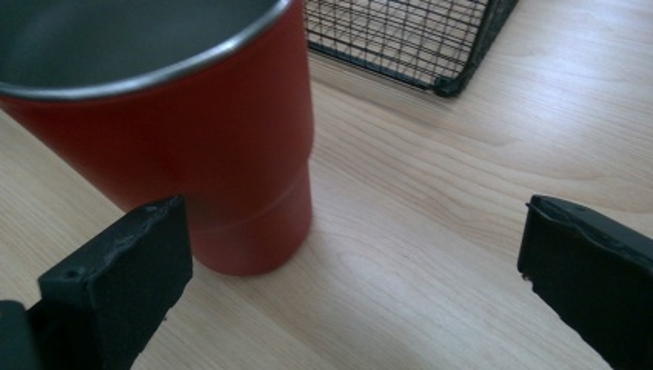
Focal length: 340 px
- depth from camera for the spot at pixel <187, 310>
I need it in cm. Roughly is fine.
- 17cm
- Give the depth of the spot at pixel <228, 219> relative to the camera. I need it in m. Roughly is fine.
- 0.11m
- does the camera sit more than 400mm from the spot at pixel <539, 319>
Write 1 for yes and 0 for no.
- 0
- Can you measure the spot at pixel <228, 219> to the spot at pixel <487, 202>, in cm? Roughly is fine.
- 15cm
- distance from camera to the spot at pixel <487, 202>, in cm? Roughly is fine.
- 19cm
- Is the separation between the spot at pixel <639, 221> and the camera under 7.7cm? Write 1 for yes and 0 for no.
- 0
